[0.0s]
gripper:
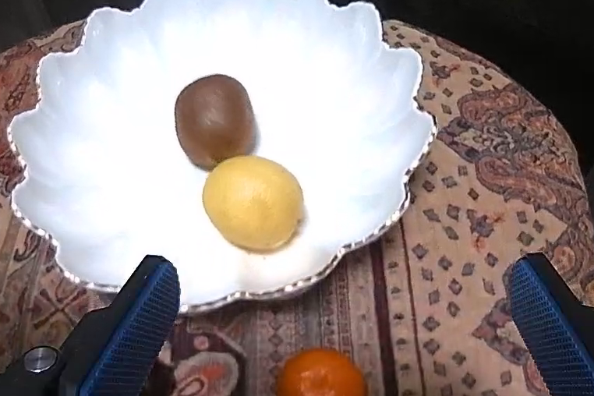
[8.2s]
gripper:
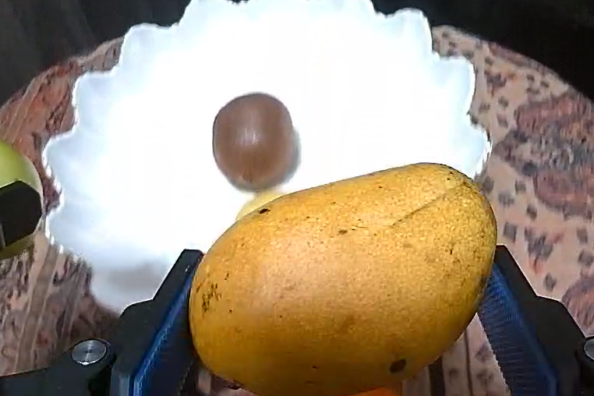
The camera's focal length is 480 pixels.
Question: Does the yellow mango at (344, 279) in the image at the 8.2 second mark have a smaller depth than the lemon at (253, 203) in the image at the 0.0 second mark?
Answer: yes

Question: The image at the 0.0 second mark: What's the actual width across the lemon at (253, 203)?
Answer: approx. 6.3 cm

